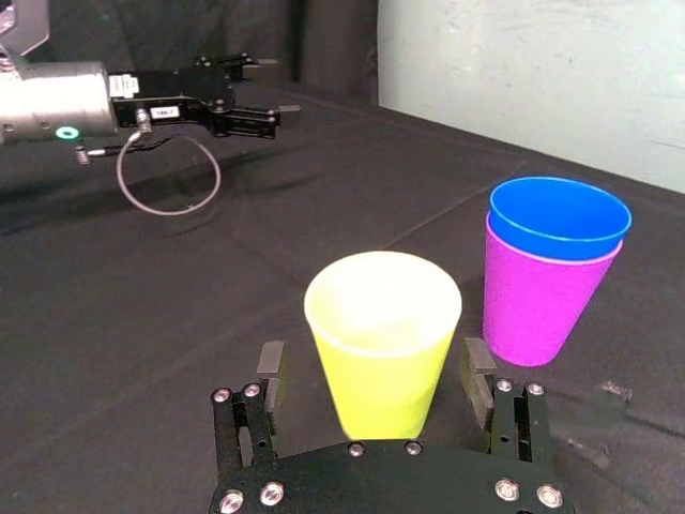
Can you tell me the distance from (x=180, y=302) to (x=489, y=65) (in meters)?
0.726

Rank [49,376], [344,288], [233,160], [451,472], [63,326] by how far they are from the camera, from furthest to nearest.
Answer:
[233,160], [63,326], [49,376], [344,288], [451,472]

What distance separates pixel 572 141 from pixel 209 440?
735mm

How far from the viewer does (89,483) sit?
19.8 centimetres

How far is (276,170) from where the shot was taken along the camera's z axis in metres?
0.479

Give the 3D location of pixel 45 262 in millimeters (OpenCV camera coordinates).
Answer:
(-250, -1, 347)

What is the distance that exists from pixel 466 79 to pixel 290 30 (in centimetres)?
35.5

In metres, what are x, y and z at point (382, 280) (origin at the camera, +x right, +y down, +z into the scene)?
(0.017, 0.008, 0.197)

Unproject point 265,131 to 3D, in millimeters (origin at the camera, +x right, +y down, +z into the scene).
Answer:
(-69, -113, 358)

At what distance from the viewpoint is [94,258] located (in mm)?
350

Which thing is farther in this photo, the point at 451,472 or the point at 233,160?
the point at 233,160

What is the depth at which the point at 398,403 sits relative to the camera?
16.7 centimetres

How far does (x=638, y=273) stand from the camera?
0.998 ft

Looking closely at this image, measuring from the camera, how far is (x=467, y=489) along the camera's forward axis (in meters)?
0.110

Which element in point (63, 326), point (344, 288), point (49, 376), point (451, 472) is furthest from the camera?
point (63, 326)

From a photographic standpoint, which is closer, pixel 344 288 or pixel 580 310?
pixel 344 288

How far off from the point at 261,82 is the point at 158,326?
0.662m

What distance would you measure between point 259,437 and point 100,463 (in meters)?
0.117

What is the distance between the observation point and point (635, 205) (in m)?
0.380

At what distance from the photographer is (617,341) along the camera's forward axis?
0.254 metres

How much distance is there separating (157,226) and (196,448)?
0.790 ft

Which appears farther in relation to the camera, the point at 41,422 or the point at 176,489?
the point at 41,422

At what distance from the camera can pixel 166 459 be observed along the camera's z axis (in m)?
0.206
